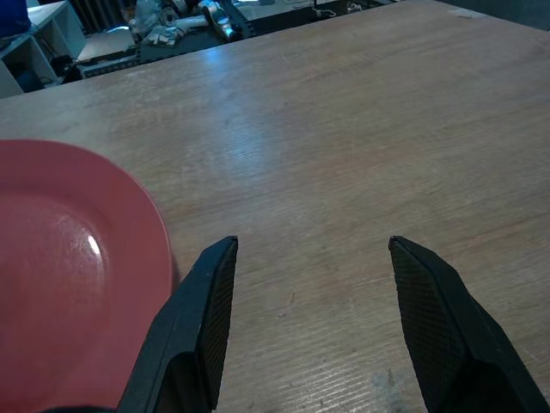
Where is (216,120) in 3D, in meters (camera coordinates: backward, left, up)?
(-0.378, 0.063, 0.086)

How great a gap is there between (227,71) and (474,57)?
0.304 meters

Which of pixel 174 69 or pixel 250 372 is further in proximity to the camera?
pixel 174 69

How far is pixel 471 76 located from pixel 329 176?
0.213 m

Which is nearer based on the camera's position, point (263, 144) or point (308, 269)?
point (308, 269)

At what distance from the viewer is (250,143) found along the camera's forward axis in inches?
12.98

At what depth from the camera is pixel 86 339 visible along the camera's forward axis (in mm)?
176

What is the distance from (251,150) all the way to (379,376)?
216 mm

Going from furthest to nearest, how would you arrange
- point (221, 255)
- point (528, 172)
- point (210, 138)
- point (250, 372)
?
1. point (210, 138)
2. point (528, 172)
3. point (250, 372)
4. point (221, 255)

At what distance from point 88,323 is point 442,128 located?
0.294m

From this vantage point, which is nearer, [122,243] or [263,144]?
[122,243]

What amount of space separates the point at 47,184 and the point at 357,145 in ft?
0.755

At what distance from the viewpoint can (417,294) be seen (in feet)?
0.288

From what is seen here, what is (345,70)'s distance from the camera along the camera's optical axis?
42.1cm

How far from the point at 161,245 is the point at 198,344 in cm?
12.0

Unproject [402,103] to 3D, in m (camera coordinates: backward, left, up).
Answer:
(-0.340, -0.124, 0.094)

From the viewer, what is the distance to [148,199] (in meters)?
0.193

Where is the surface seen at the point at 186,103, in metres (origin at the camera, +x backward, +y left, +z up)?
(-0.425, 0.107, 0.117)

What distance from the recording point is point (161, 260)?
0.174 m

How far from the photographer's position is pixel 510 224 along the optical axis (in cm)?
21.0

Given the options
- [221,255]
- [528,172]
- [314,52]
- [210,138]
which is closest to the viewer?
[221,255]

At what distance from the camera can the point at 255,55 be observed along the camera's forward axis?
52.0 centimetres

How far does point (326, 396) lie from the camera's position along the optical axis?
15.8cm
